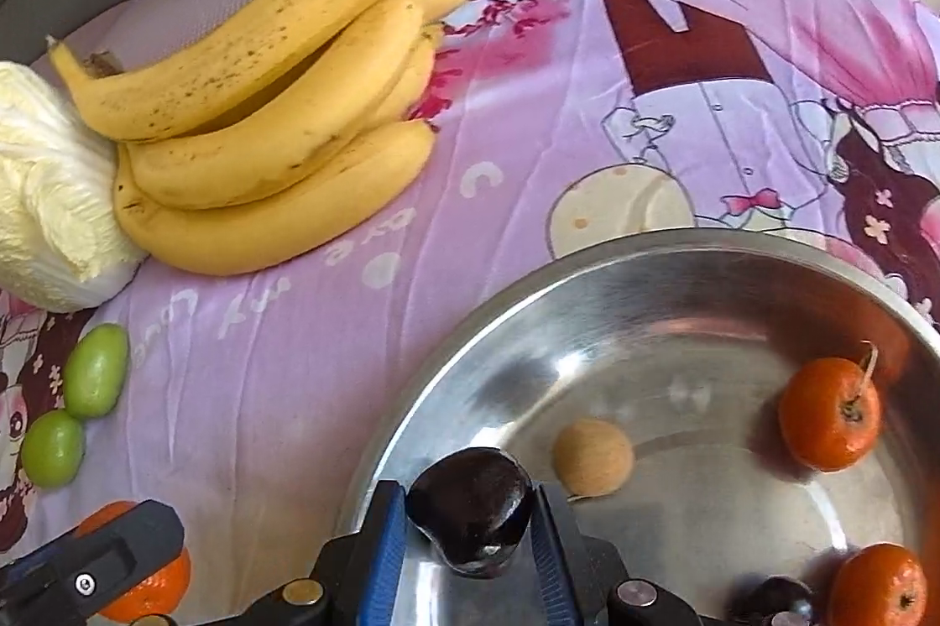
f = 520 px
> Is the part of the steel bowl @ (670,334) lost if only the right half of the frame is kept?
no
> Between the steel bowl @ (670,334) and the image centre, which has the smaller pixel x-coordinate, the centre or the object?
the centre
